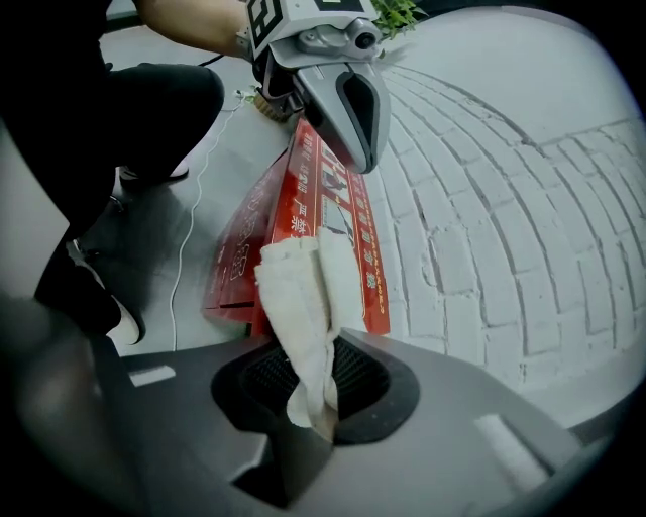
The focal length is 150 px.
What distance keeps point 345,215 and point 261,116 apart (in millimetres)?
1488

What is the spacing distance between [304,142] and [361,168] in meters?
0.143

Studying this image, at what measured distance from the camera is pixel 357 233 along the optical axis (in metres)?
0.219

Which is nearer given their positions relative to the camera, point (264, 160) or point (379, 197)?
point (379, 197)

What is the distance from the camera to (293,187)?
0.518 feet

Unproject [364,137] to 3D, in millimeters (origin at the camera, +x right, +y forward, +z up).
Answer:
(37, 110, 98)

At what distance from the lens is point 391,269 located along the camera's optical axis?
0.955 ft

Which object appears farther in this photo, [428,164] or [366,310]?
[428,164]

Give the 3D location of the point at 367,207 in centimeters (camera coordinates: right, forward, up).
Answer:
(9.1, 28.5, 8.8)

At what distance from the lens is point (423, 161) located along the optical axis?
0.298m

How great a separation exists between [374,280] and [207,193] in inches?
30.81

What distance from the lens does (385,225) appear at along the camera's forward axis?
0.331m

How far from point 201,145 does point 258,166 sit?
36.3 cm

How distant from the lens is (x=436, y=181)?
0.873 ft

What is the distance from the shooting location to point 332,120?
96 millimetres

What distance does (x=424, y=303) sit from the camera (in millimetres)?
226

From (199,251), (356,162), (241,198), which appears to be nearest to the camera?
(356,162)

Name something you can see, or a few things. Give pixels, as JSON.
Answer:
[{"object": "crumpled white cloth", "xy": [300, 294]}]
